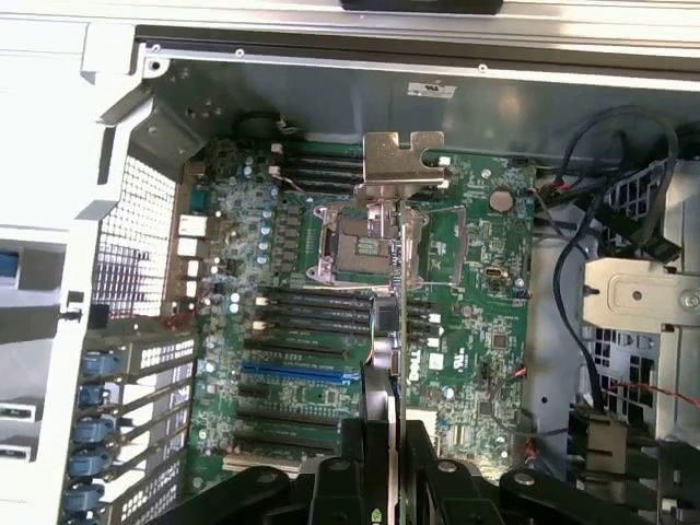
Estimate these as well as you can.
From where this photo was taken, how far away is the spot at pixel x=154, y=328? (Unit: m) 0.333m.
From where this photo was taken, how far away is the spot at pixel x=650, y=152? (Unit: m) 0.324m.
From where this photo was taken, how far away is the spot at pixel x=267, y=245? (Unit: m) 0.380m.
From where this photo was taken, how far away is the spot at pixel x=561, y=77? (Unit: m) 0.232m.
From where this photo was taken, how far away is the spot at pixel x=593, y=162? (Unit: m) 0.365m.
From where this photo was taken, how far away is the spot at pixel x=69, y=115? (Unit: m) 0.427m.
